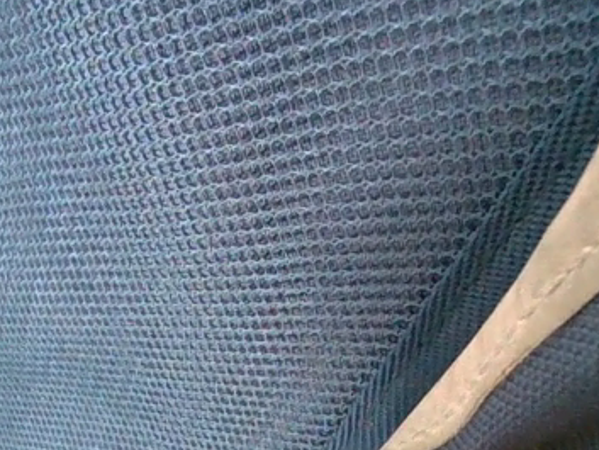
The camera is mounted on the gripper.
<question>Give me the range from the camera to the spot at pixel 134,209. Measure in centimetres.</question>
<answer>I'd estimate 9.7 cm.</answer>
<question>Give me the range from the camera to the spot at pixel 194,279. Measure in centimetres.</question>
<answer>I'd estimate 9.4 cm.</answer>
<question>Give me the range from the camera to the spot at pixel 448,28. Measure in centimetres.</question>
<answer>I'd estimate 6.6 cm.</answer>
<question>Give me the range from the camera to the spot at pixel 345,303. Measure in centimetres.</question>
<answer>I'd estimate 8.2 cm.</answer>
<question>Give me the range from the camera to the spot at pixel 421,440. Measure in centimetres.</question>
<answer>I'd estimate 7.7 cm.</answer>
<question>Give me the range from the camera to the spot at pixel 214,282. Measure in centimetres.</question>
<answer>I'd estimate 9.3 cm.</answer>
